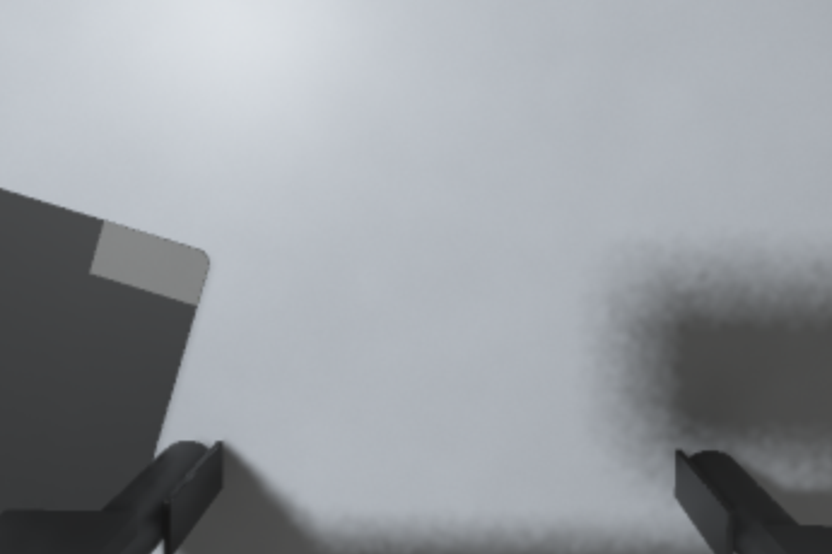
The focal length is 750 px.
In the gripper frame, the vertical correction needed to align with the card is 0.9 inches up.
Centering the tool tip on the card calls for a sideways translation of 3.5 inches to the left.
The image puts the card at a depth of 6.5 inches.
